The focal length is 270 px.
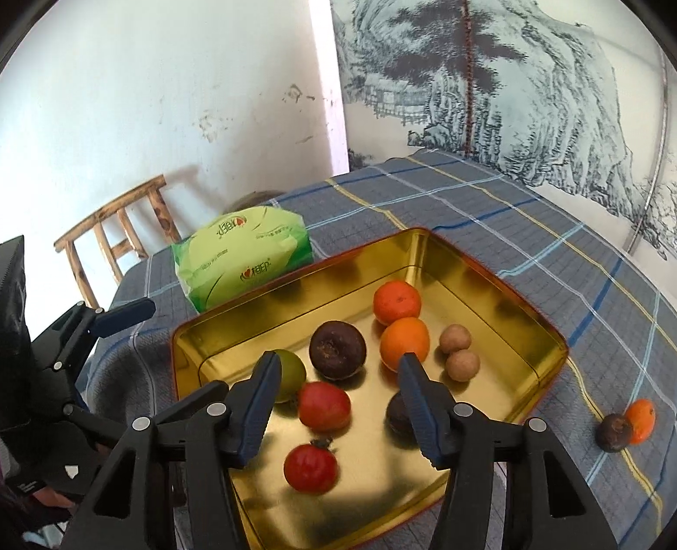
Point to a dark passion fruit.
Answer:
(614, 433)

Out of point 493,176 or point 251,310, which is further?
point 493,176

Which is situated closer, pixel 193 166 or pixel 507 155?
pixel 507 155

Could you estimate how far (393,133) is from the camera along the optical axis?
29.85 inches

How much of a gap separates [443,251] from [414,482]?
0.614 ft

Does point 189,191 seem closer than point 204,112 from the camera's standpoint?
No

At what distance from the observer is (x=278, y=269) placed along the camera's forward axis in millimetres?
258

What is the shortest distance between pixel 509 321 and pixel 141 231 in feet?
3.271

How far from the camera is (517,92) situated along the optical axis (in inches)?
15.65

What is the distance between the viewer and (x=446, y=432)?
0.215 ft

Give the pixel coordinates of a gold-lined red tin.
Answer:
(489,271)

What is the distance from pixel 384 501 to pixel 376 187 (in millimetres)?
430

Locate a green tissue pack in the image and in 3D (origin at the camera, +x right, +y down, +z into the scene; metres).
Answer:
[244,262], at (-0.084, -0.012, 0.228)

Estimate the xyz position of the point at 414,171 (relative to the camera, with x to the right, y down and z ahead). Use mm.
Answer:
(151, -208, 493)

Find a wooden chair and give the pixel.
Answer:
(115, 236)

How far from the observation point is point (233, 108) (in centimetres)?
71.8

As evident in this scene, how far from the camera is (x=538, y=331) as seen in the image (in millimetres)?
155

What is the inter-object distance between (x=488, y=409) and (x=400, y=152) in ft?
2.636

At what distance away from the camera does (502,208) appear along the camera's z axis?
36.7 centimetres

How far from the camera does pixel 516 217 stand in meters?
0.347

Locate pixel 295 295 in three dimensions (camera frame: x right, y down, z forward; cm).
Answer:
(-3.5, 1.7, 21.7)
